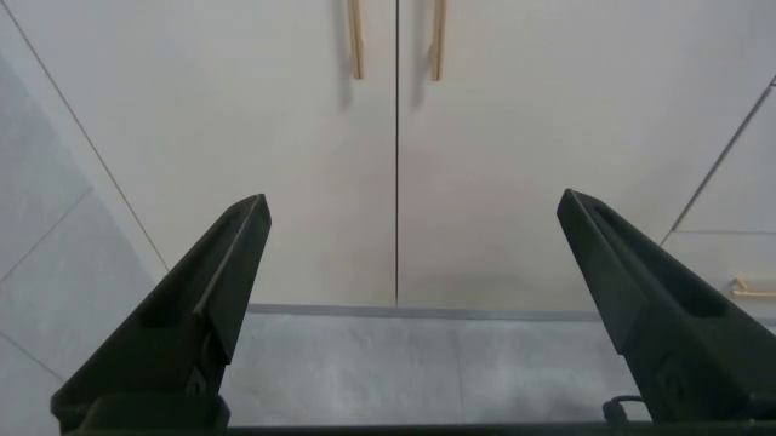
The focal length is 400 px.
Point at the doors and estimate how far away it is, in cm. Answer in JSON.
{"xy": [509, 144], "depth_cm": 42.6}
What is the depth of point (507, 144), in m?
0.426
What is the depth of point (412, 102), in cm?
39.5
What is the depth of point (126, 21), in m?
0.376
